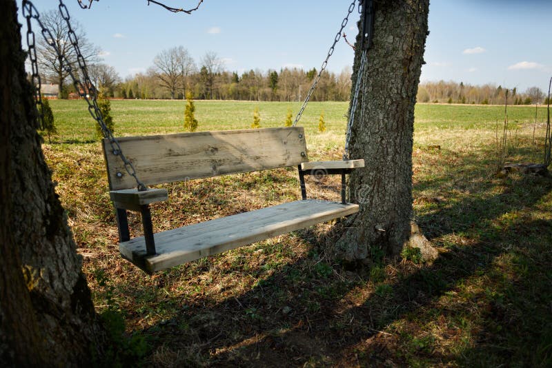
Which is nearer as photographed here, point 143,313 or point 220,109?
point 143,313

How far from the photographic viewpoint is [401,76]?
9.87 ft

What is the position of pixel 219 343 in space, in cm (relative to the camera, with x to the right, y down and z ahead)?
(-38, 105, 235)

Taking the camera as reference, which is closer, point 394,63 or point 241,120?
point 394,63

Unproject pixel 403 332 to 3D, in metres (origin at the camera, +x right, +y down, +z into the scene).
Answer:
(0.88, 1.02, 2.44)

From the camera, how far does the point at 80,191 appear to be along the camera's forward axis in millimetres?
4500

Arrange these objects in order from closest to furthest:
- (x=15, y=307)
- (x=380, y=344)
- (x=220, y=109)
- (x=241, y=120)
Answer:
(x=15, y=307) < (x=380, y=344) < (x=241, y=120) < (x=220, y=109)

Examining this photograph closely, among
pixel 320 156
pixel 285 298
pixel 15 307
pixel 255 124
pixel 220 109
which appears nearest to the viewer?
pixel 15 307

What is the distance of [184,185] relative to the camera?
5145 mm

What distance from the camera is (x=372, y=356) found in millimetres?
2248

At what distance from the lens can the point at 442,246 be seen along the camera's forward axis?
3.64 m

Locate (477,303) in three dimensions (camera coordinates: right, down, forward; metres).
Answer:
(1.54, 0.92, 2.73)

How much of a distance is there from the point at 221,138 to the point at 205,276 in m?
1.24

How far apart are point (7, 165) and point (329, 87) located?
75.2m

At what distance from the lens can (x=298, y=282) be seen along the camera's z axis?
10.0 ft

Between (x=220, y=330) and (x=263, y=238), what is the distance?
821 mm

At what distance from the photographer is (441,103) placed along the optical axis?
207 ft

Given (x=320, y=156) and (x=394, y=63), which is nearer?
(x=394, y=63)

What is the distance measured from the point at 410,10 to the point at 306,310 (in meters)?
2.54

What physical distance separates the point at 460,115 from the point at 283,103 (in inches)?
1334

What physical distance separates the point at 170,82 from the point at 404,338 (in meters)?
58.7

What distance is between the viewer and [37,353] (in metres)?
1.61

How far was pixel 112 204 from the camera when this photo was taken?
4.29 metres
